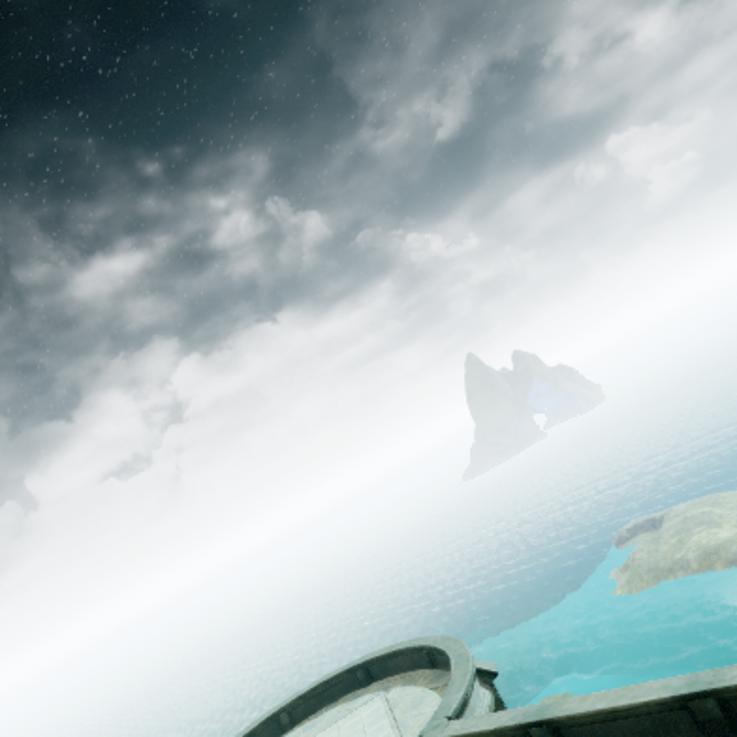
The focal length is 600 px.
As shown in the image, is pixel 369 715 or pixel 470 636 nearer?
pixel 369 715

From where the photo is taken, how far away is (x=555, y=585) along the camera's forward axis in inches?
3353

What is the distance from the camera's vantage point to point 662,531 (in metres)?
55.3

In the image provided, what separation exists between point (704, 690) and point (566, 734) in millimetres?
3379

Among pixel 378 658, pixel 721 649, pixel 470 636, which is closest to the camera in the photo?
pixel 378 658

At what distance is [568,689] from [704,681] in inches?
1310

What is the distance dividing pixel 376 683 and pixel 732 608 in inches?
1189

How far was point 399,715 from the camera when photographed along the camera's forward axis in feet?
70.8

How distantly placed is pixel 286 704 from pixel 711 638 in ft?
102

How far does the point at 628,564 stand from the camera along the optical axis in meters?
54.5

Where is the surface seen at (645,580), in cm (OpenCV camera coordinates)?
(2105, 1596, 5078)

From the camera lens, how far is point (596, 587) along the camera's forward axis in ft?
184

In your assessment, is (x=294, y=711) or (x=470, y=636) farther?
(x=470, y=636)

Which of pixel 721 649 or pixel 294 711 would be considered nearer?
pixel 294 711

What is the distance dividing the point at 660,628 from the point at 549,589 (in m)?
39.9

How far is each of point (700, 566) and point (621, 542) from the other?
570 inches

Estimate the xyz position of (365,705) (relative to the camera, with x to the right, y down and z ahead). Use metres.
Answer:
(-0.32, 12.31, 23.73)

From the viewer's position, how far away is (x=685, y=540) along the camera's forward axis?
51712 millimetres

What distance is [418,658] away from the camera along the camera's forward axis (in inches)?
975

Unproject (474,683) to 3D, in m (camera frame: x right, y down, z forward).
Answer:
(3.03, 9.35, 19.60)

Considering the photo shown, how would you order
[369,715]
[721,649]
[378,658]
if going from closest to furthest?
[369,715] < [378,658] < [721,649]

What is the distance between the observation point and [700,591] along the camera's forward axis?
47116mm

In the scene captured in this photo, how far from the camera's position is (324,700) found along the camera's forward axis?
1045 inches
